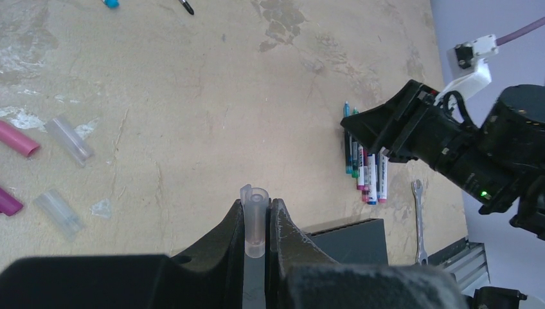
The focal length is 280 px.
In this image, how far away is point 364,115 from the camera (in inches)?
14.72

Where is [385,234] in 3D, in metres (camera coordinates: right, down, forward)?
(0.190, 0.136, 0.483)

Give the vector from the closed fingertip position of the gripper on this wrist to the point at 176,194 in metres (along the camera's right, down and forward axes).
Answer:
(-0.095, 0.014, 0.135)

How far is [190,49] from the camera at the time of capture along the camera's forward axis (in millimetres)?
312

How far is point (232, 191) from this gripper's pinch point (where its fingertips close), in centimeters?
17.9

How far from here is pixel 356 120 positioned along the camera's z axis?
0.386 metres

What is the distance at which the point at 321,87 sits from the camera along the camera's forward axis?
1.420ft

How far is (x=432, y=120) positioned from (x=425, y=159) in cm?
4.8

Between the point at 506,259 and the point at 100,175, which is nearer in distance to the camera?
the point at 100,175

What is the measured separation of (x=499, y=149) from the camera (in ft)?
0.818

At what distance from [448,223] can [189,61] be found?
64.1 cm

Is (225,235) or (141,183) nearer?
(225,235)

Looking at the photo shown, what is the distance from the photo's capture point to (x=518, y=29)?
0.637m

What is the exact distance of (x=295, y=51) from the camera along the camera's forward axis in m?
0.409

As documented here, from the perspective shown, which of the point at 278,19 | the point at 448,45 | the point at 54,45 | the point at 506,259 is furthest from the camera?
the point at 448,45

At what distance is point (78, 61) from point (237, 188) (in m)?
0.197

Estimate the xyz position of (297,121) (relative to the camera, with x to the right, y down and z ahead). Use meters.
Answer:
(0.029, -0.051, 0.394)

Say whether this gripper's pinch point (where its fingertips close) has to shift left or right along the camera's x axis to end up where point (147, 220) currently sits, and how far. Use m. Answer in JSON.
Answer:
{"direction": "left", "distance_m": 0.116}

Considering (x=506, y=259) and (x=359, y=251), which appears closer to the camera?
(x=359, y=251)

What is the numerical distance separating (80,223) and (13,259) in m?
0.046

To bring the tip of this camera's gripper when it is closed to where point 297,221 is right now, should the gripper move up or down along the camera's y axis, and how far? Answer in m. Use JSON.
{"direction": "down", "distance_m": 0.062}

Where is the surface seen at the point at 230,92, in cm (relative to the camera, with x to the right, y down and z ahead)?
(-5.7, -7.8, 33.6)

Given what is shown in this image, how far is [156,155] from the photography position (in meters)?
0.276

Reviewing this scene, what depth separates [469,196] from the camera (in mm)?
725

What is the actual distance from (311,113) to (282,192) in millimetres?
129

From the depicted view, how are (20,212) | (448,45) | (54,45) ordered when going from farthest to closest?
(448,45)
(54,45)
(20,212)

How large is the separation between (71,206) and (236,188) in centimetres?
15.7
